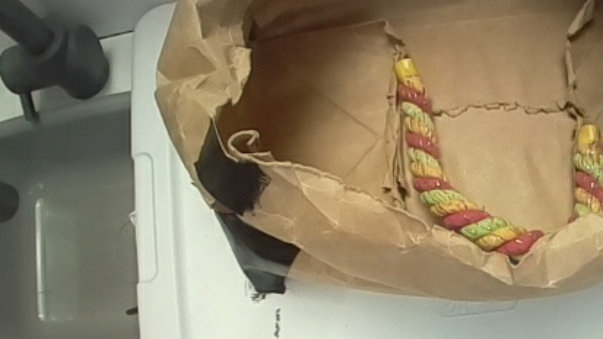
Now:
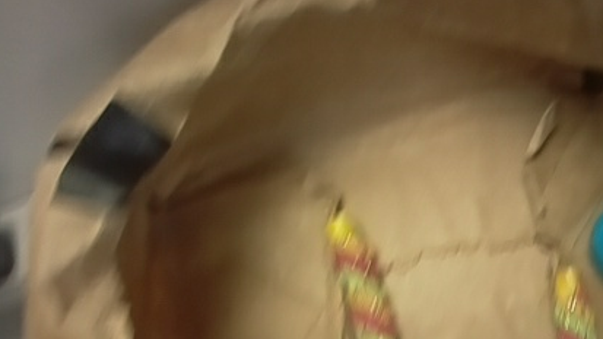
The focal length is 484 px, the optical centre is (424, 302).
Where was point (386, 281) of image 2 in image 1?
[437, 120]
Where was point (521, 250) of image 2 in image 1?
[553, 114]
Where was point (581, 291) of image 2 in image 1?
[599, 143]
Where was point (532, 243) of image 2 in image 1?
[562, 109]
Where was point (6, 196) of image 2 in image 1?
[113, 23]
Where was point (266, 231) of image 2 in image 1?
[341, 70]
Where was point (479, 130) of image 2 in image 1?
[530, 19]
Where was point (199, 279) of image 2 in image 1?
[277, 102]
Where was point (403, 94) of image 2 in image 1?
out of view
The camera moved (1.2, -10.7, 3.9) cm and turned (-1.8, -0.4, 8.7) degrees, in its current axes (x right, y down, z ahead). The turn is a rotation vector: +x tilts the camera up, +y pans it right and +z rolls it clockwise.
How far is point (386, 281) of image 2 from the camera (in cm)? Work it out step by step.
Match in image 1: (437, 120)
Lens distortion: small
Without the rotation = (437, 120) rotated by (1.8, 0.4, -8.7) degrees = (411, 102)
Parallax in y = 102 - 281 = -179 px
Pixels from centre = 102 - 302 = -200 px
Depth = (focal length * move down - pixels from centre * move ahead) / parallax = (484 * (-10.7) - (-200) * 3.9) / (-179) = (-5178.8 - (-780)) / (-179) = -4398.8 / (-179) = 24.6 cm
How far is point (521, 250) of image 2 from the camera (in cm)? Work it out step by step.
Match in image 1: (553, 114)
Lens distortion: small
Without the rotation = (553, 114) rotated by (1.8, 0.4, -8.7) degrees = (527, 78)
Parallax in y = 78 - 250 = -172 px
Pixels from centre = 78 - 302 = -224 px
Depth = (focal length * move down - pixels from centre * move ahead) / parallax = (484 * (-10.7) - (-224) * 3.9) / (-172) = (-5178.8 - (-873.6)) / (-172) = -4305.2 / (-172) = 25.0 cm
